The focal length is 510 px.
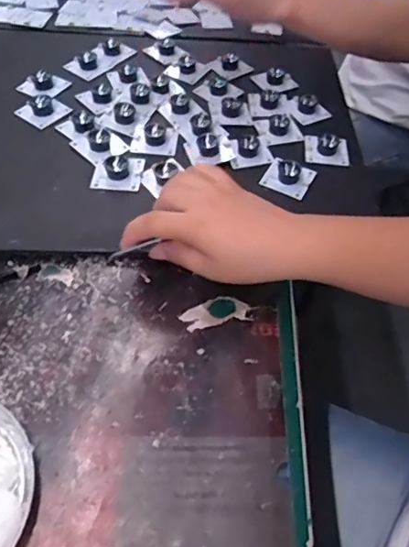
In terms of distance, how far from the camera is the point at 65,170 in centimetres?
49.0

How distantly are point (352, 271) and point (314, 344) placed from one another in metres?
0.68

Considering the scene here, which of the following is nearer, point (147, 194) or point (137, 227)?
point (137, 227)

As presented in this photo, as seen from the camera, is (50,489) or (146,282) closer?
(50,489)

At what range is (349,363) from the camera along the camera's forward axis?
1020 mm

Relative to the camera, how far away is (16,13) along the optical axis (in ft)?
2.26

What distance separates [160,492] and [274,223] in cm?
19.3

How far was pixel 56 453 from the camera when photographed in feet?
1.14

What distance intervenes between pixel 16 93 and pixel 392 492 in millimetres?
561

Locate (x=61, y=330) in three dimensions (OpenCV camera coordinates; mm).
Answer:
(-106, 41, 401)

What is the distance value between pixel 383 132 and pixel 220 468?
28.82 inches

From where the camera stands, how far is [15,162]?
499 mm

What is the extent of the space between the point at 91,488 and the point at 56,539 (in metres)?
0.03

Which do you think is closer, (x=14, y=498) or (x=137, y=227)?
(x=14, y=498)

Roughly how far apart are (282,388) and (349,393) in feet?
2.35

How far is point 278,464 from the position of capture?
343 millimetres

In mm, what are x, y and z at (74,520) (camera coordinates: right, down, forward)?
(-75, 143, 326)

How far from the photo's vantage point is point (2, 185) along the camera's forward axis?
478 millimetres

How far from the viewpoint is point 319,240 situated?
0.37 meters

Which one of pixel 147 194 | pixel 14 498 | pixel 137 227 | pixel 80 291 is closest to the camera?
pixel 14 498

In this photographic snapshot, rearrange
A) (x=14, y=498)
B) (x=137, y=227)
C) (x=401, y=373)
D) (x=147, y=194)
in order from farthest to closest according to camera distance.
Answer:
(x=401, y=373) > (x=147, y=194) > (x=137, y=227) > (x=14, y=498)

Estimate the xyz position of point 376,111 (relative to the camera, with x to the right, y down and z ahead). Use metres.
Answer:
(0.315, -0.296, 0.886)

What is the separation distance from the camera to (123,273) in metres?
0.43
